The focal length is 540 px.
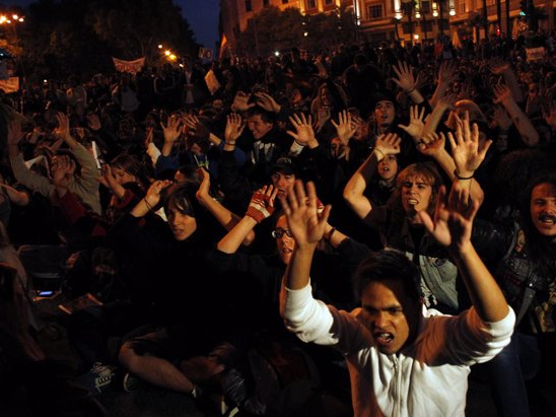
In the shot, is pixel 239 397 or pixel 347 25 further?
pixel 347 25

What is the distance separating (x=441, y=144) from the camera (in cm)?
387

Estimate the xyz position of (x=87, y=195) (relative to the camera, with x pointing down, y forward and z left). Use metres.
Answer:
(-0.15, 6.01, 2.11)

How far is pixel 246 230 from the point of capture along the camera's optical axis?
3.52 metres

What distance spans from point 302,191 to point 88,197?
4534 millimetres

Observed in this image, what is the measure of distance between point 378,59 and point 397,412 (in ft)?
39.3

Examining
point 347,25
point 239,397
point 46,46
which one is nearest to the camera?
point 239,397

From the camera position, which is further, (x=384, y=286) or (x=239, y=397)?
(x=239, y=397)

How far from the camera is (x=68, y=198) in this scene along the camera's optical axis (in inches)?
218

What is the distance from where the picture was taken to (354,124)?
5.89 metres

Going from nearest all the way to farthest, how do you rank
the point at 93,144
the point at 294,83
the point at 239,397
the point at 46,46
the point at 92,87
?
1. the point at 239,397
2. the point at 93,144
3. the point at 294,83
4. the point at 92,87
5. the point at 46,46

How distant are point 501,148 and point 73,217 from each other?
452cm

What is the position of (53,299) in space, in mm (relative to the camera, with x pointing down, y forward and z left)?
(949, 5646, 2337)

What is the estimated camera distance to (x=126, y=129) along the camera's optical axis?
904cm

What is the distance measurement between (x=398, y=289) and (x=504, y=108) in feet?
14.7

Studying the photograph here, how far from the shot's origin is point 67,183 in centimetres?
569

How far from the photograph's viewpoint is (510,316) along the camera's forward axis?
181cm

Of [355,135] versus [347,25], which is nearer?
[355,135]

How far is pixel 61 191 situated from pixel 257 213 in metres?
2.90

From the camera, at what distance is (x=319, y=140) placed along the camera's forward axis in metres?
6.50

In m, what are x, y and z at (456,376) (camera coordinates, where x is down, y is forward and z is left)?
(0.64, 2.10, -0.68)

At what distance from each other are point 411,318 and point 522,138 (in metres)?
4.18

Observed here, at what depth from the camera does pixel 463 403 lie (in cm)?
218
